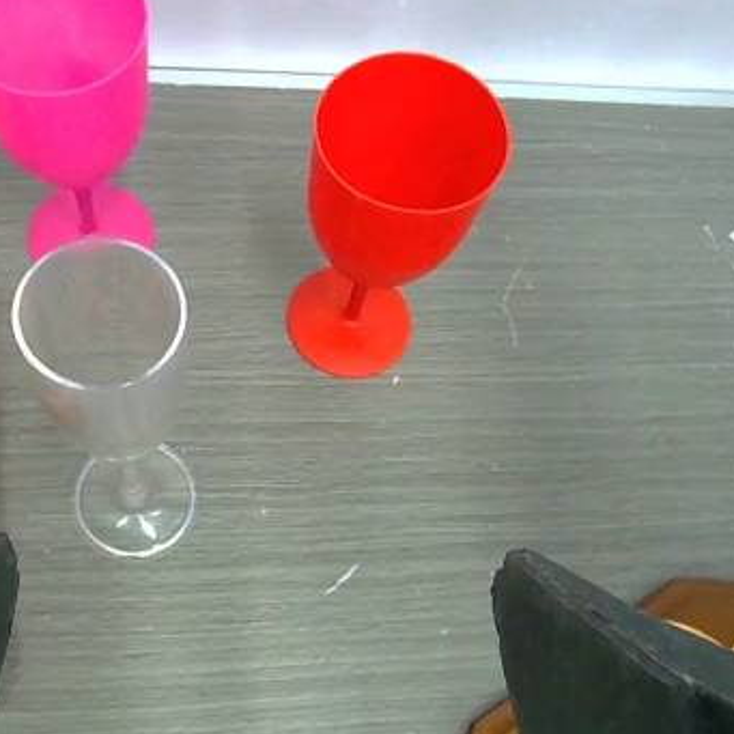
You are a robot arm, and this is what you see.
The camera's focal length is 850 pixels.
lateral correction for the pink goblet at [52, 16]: Left 10 centimeters.
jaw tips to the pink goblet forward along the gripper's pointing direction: 33 centimeters.
